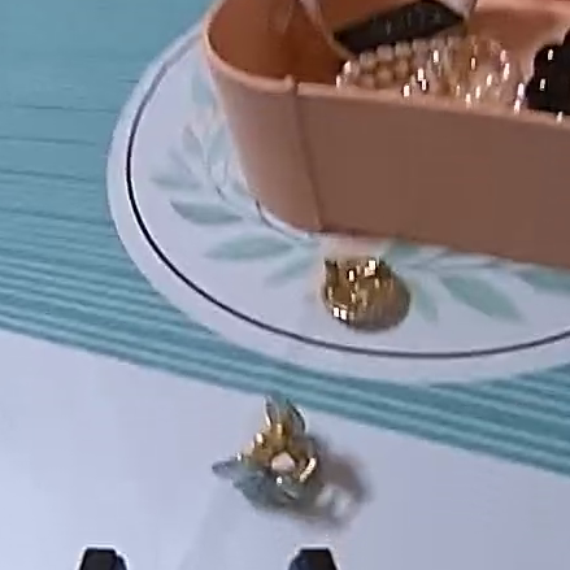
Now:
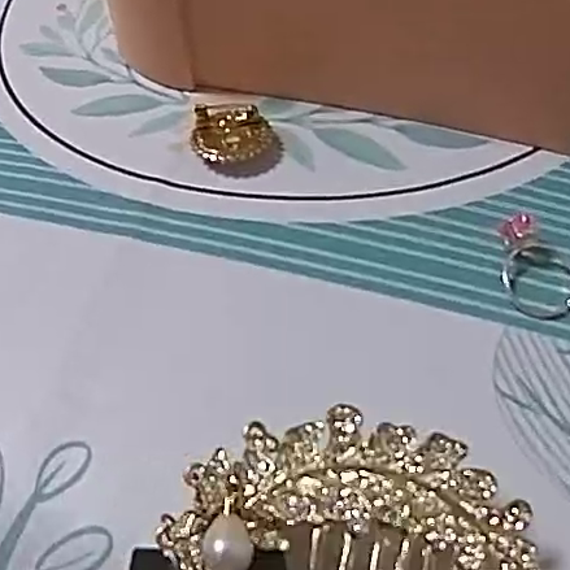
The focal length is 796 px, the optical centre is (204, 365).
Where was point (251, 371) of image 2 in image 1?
[380, 536]
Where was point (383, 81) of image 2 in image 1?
[506, 229]
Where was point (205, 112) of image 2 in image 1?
[334, 264]
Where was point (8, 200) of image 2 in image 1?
[149, 352]
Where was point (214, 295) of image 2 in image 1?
[346, 460]
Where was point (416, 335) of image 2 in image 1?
[532, 501]
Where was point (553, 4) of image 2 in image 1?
out of view
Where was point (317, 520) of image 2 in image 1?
out of view
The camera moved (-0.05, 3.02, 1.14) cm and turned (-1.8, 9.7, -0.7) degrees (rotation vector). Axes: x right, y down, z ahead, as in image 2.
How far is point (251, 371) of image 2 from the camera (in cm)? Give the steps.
Same point in image 1: (380, 536)
Lens distortion: too large to triangulate
Estimated depth ≈ 15.4 cm
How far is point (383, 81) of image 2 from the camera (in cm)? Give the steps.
Same point in image 1: (506, 229)
Lens distortion: too large to triangulate
Estimated depth ≈ 17.9 cm
